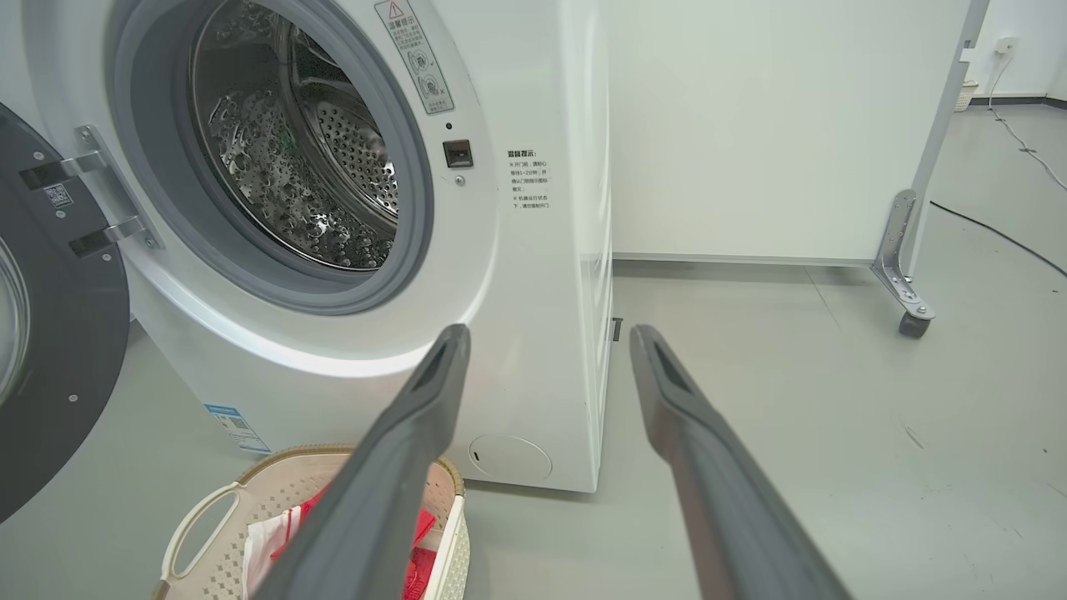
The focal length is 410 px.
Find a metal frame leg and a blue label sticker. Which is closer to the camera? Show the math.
Metal frame leg: at (917, 319), depth ≈ 72.5 cm
Blue label sticker: at (235, 426), depth ≈ 61.4 cm
Compare the depths: 61.4 < 72.5
Answer: blue label sticker
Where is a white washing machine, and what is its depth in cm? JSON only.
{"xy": [338, 167], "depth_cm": 78.5}
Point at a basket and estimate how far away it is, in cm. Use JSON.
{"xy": [287, 477], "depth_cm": 50.1}
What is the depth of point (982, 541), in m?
0.455
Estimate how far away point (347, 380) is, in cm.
48.5
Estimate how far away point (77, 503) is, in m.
0.636
